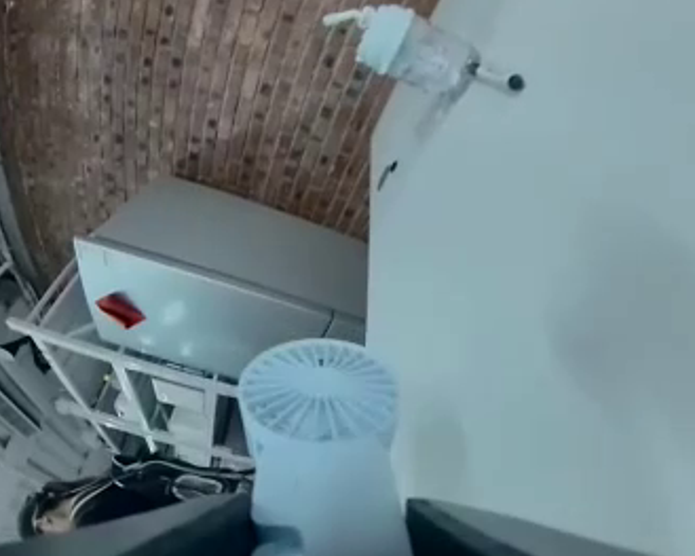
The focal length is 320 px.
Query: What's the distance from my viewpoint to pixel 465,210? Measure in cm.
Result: 31.8 centimeters
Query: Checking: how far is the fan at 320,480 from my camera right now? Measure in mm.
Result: 86 millimeters
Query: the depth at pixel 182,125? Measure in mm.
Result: 1187 millimeters
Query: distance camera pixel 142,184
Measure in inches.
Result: 53.1 inches
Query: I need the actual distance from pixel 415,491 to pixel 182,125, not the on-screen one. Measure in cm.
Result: 144.4 centimeters
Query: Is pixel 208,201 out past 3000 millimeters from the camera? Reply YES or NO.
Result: NO
